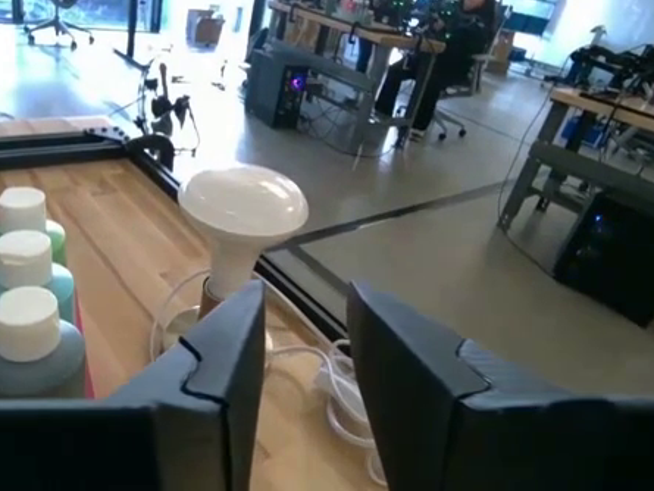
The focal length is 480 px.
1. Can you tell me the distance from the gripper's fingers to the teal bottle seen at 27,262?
approx. 19 cm
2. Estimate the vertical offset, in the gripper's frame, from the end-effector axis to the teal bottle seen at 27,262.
down by 5 cm
